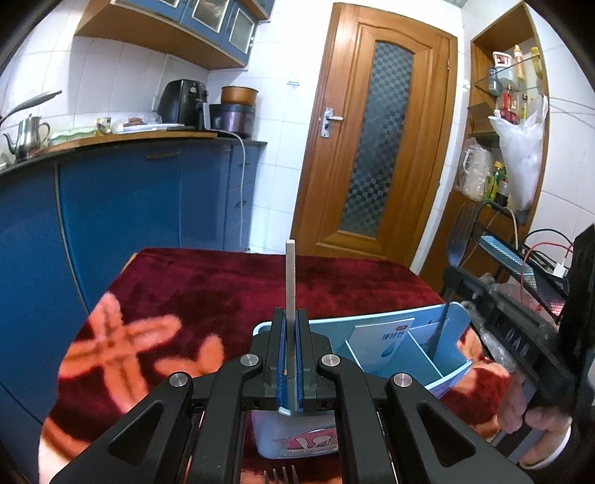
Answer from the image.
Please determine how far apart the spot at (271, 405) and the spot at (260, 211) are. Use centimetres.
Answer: 152.8 cm
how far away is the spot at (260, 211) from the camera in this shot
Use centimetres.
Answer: 153.9 cm
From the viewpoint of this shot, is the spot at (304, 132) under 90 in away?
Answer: yes
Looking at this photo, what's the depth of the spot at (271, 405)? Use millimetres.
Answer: 67 mm
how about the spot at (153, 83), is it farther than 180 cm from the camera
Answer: no
